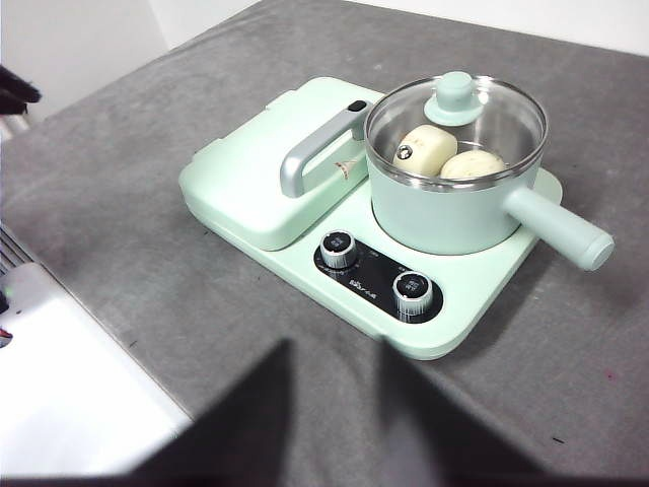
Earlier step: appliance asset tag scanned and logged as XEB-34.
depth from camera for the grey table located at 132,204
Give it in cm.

62.2cm

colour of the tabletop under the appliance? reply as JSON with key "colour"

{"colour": "grey"}

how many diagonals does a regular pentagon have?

five

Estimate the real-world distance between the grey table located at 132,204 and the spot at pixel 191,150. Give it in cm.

12.5cm

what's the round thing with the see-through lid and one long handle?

a cooking pot

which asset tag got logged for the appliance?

The logged asset tag was XEB-34.

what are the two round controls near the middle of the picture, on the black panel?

control knobs

